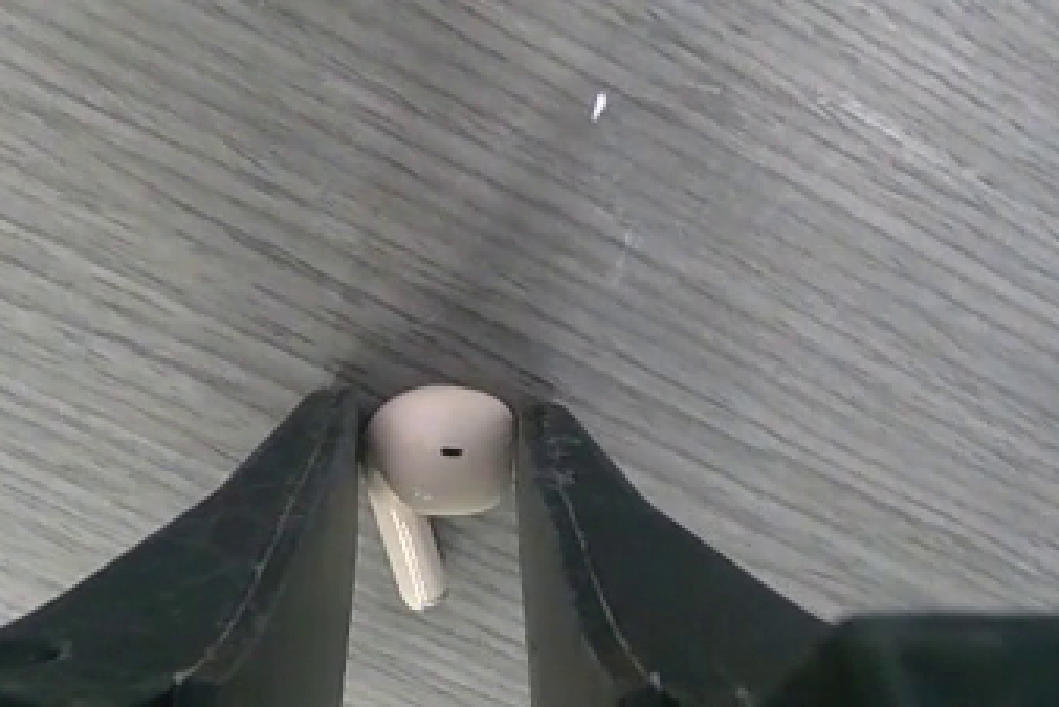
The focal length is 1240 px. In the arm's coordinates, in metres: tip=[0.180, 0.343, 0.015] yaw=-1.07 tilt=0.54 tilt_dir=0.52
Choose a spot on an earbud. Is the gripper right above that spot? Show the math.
Earbud: at (438, 441)
Spot straight below the gripper: (431, 429)
Offset right in the image ≈ 0.001 m
Offset up in the image ≈ 0.000 m
Image right, in the arm's axes = (cos(yaw), sin(yaw)) = (cos(-1.07), sin(-1.07)) = (0.480, -0.877)
Image up, in the arm's axes = (-sin(yaw), cos(yaw)) = (0.877, 0.480)
Move = offset right · image right + offset up · image up = 0.001 · (0.480, -0.877) + 0.000 · (0.877, 0.480) = (0.000, -0.001) m
Goal = tip + move = (0.180, 0.343) + (0.000, -0.001) = (0.180, 0.342) m
Length of the move = √(0.000² + (-0.001)²) = 0.001 m
Lined up (within 0.02 m)? 0.001 < 0.02, so yes
